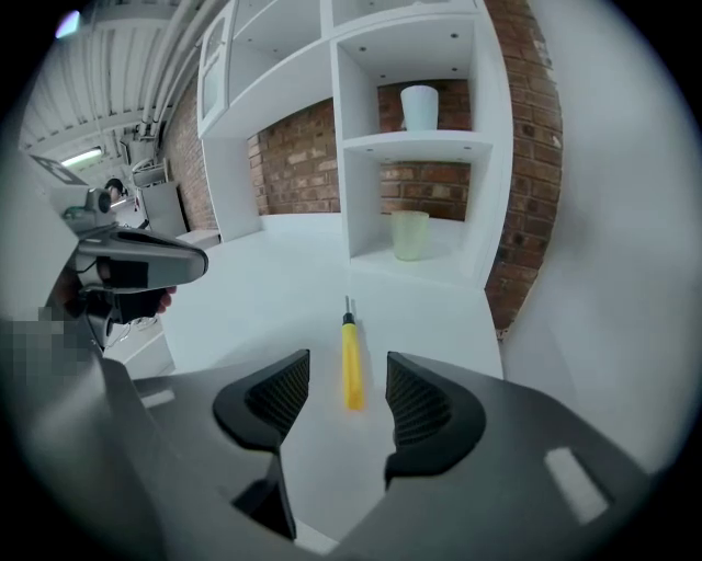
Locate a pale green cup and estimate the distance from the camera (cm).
410,235, 32.4 cm
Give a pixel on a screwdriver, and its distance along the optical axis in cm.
352,368, 15.0 cm
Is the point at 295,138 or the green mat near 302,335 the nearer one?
green mat not visible
